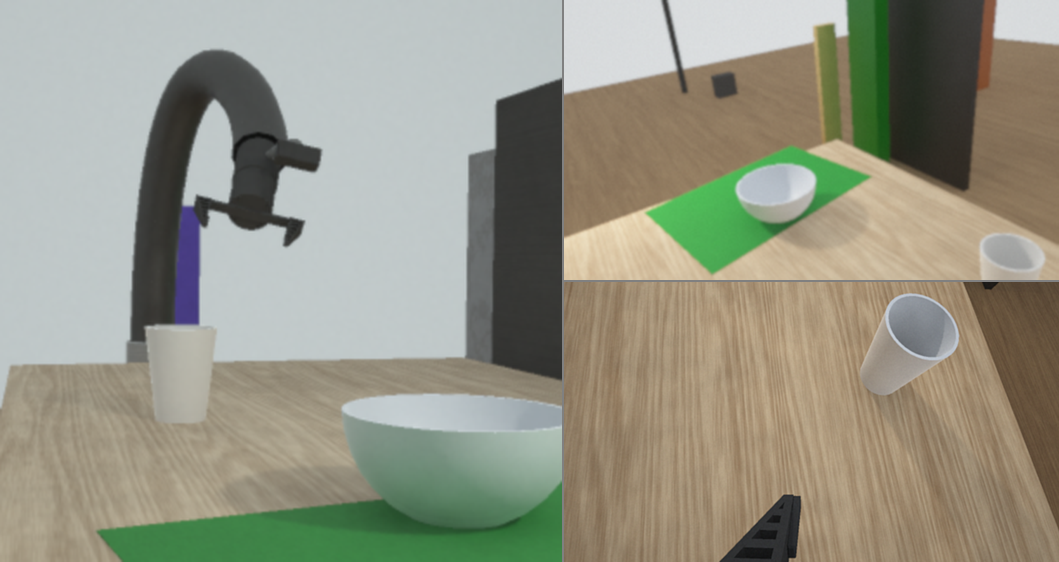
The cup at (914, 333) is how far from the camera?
About 0.299 m
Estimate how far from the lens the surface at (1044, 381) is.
About 1.260 m
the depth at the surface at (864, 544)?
About 0.269 m
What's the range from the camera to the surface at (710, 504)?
About 0.255 m
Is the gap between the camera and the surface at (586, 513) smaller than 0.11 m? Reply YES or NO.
NO
